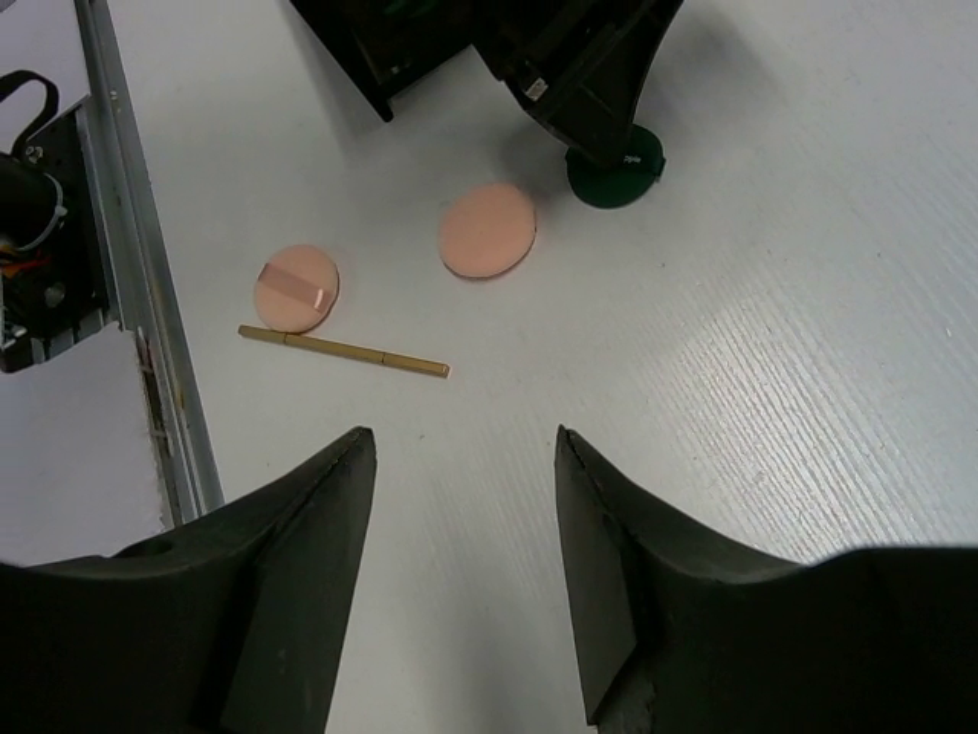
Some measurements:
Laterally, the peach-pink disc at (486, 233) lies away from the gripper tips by 0.003 m to the right.
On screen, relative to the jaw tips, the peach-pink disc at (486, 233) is higher.
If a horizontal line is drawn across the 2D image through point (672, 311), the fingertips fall below it.
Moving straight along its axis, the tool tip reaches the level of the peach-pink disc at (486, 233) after 0.201 m.
